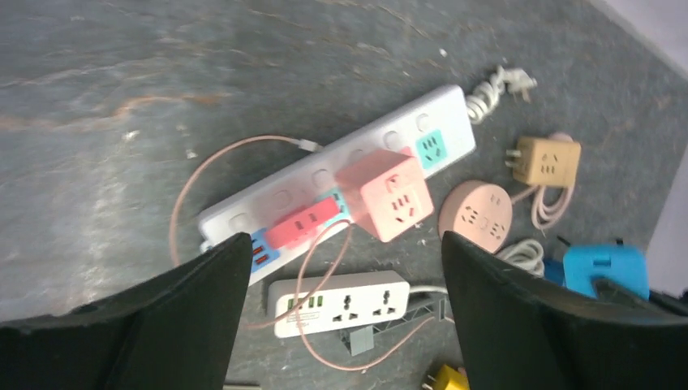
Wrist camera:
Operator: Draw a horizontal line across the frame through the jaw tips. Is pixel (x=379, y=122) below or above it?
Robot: above
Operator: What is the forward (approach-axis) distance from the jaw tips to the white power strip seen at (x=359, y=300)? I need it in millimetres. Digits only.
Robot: 75
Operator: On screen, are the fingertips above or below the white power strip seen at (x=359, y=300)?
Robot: above
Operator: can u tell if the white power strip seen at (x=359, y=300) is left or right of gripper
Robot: right
